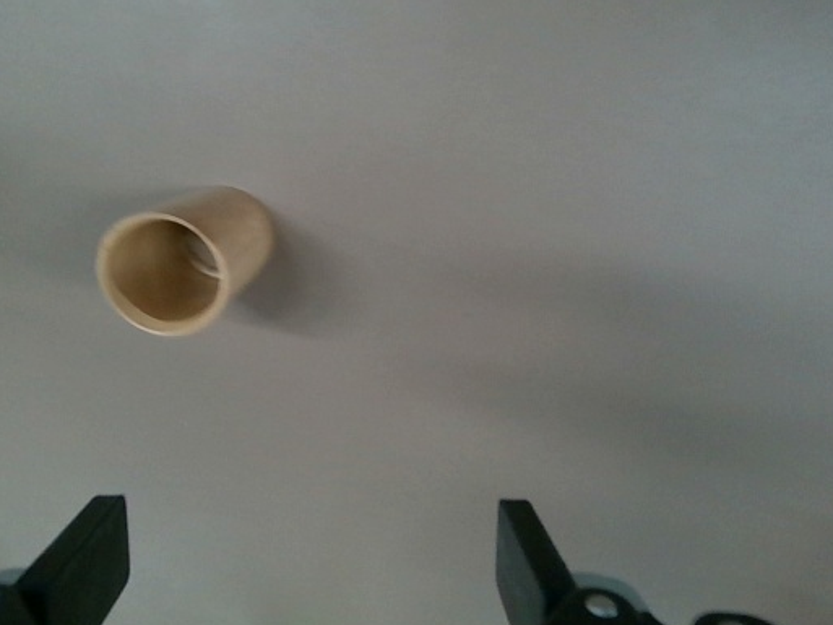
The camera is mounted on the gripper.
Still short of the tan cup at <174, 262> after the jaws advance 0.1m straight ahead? yes
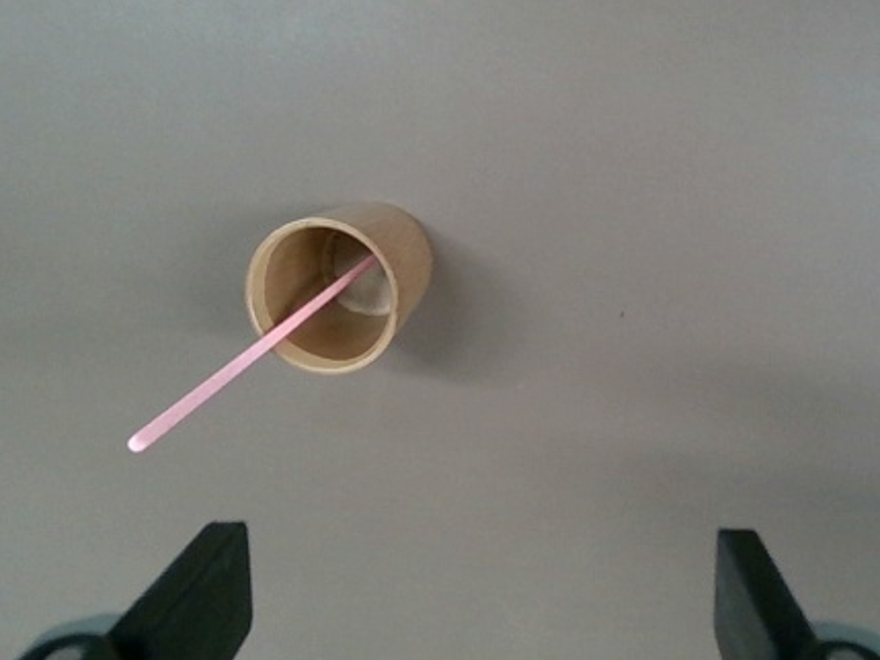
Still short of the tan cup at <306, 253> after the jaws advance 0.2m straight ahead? yes
